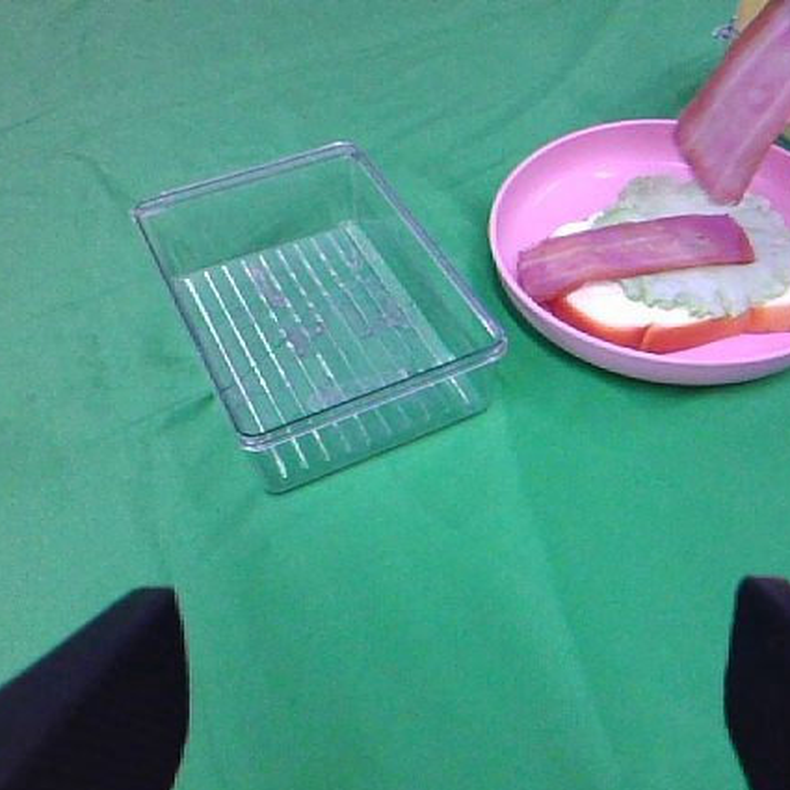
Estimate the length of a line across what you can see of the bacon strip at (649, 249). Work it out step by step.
Actual size ≈ 12.7 cm
Edge pixels: (517, 275), (743, 231)
Apparent size = √((743 − 517)² + (275 − 231)²) = 230 px
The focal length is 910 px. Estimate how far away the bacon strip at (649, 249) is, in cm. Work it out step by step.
Distance = focal length × actual size ÷ apparent size = 910 × 12.7 ÷ 230 = 50.2 cm
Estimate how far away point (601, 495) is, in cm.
43.3
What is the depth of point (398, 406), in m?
0.433
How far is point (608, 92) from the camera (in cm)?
66.3
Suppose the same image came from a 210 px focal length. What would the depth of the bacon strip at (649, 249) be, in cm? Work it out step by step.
Distance = focal length × actual size ÷ apparent size = 210 × 12.7 ÷ 230 = 11.6 cm
